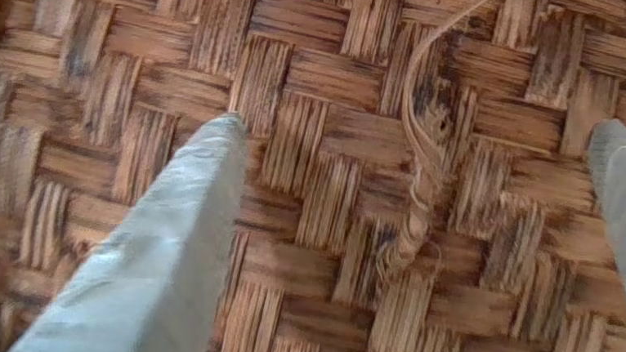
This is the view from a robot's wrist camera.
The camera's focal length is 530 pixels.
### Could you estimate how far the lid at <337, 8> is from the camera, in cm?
Estimated at 14.0 centimetres.

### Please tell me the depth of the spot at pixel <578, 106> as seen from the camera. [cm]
The depth is 13.3 centimetres.

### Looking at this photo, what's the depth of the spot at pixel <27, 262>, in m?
The depth is 0.161 metres.

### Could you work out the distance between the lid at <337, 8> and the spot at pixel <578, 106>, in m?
Around 0.069 metres.

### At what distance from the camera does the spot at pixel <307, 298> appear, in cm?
About 14.6 centimetres from the camera.

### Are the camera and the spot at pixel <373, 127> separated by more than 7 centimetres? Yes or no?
Yes

